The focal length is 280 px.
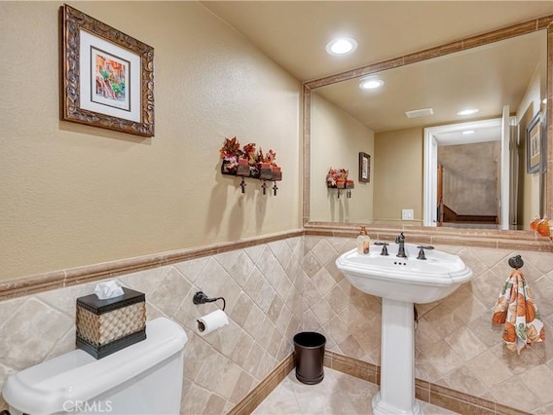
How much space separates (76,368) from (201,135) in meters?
1.03

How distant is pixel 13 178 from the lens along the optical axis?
86cm

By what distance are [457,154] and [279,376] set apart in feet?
6.35

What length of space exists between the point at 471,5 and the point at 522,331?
1.66m

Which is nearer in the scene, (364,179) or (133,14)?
(133,14)

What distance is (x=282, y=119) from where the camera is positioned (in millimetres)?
2015

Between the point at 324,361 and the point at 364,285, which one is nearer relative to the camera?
the point at 364,285

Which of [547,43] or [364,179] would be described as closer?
[547,43]

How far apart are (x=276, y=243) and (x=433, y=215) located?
106cm

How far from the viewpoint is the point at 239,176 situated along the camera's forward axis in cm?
161

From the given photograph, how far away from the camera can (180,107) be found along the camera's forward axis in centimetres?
133

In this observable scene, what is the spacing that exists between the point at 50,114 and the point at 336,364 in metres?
2.23

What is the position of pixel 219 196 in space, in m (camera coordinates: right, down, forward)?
(-0.30, -0.06, 1.52)

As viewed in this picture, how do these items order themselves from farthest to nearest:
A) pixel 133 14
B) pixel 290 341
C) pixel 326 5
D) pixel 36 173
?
1. pixel 290 341
2. pixel 326 5
3. pixel 133 14
4. pixel 36 173

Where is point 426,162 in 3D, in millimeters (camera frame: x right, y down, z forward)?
(1073, -322, 1963)

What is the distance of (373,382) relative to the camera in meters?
1.96

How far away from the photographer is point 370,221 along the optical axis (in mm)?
2067

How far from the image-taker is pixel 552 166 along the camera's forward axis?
4.67 feet

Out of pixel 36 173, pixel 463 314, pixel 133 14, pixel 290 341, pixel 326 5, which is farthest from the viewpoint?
pixel 290 341

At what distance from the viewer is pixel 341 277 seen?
2.07 metres

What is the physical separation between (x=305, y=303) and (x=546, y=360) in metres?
1.43

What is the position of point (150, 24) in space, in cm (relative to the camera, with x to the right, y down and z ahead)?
(-53, -77, 121)

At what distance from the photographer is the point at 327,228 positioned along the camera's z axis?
7.05 ft
